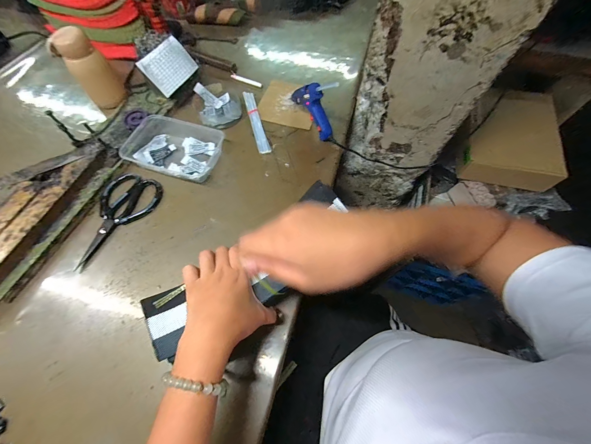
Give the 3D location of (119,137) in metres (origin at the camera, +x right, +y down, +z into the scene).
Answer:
(-0.365, -0.176, 0.524)

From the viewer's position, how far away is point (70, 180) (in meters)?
0.442

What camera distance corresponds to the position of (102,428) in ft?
1.062

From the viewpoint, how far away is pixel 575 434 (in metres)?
0.141

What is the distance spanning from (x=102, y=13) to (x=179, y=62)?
240 mm

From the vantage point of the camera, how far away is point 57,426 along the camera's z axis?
12.67 inches

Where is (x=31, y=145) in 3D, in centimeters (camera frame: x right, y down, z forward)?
(-57.6, -16.6, 55.0)

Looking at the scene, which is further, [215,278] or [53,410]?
[53,410]

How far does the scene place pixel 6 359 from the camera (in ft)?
1.133

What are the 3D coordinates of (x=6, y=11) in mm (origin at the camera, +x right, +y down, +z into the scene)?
(-959, -697, 836)

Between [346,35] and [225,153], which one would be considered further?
[346,35]

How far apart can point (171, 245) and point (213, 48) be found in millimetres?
562

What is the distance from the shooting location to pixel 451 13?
34.8 centimetres

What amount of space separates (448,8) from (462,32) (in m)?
0.038

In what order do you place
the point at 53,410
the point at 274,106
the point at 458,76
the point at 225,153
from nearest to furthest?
the point at 53,410, the point at 458,76, the point at 225,153, the point at 274,106

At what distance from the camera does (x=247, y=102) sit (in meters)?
0.573

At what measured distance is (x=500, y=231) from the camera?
263 mm

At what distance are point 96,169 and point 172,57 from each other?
266 mm

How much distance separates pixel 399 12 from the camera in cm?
36.6

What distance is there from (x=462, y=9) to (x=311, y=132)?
0.975 ft

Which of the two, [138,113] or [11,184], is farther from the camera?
[138,113]

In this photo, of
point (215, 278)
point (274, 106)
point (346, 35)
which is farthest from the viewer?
point (346, 35)

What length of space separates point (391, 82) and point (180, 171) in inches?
16.77
